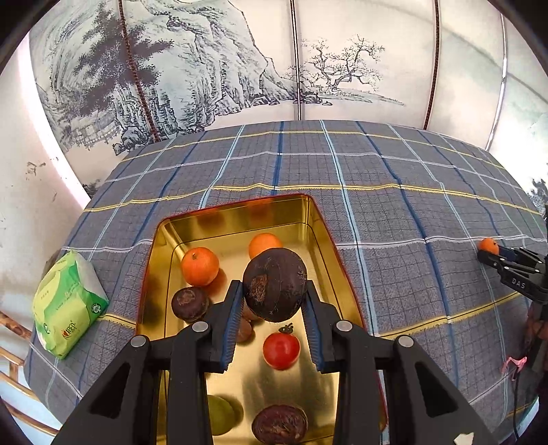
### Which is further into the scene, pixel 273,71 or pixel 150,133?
Pixel 150,133.

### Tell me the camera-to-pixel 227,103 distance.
~55.8 cm.

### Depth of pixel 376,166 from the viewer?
~33.7 cm.

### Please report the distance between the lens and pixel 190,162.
~40.0 cm.

